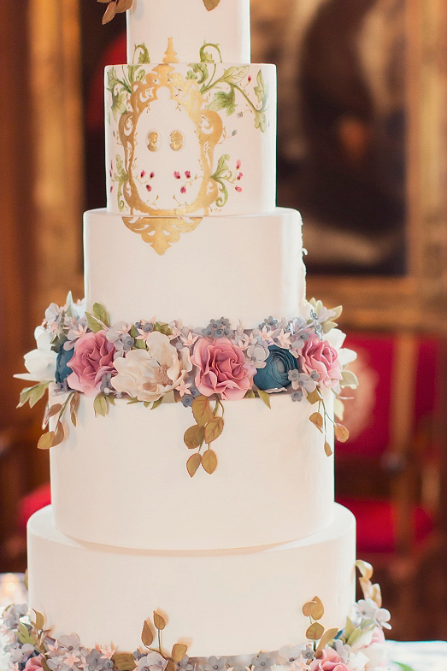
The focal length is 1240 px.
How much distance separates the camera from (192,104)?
2370 mm

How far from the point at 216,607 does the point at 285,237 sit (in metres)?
0.72

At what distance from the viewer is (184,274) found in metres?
2.37

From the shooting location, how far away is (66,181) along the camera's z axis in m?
5.82

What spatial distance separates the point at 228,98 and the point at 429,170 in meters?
3.19

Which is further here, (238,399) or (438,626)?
(438,626)

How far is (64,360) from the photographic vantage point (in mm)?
2417

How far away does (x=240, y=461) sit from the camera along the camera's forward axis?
2.31 metres

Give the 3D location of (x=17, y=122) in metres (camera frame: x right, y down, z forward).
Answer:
(-0.98, -1.01, 5.90)

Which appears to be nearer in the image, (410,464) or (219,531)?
(219,531)

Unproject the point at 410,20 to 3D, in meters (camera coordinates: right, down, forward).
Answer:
(0.80, -1.35, 5.37)

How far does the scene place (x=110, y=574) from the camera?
7.54 ft

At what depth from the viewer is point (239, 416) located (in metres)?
2.31

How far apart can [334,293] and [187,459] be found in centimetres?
344

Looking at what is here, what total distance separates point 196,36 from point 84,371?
2.22ft

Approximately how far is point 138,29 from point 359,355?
131 inches

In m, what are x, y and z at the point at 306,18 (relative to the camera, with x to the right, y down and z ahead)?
(0.37, -1.40, 5.51)

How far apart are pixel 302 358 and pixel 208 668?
0.60 metres

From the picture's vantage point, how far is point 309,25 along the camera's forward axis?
18.1 ft

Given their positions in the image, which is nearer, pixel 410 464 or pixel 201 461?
pixel 201 461

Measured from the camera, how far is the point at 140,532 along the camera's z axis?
2309 mm
